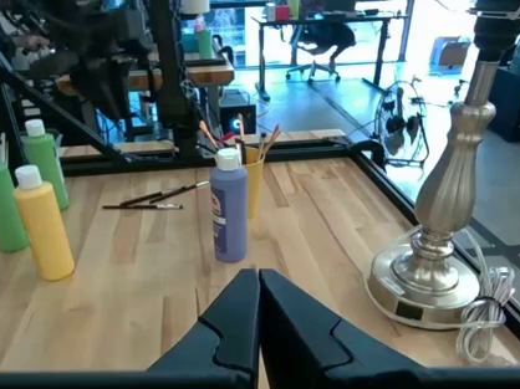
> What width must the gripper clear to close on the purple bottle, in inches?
1.9in
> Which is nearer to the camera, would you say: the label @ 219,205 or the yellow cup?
the label
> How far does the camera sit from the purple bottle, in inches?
20.8in
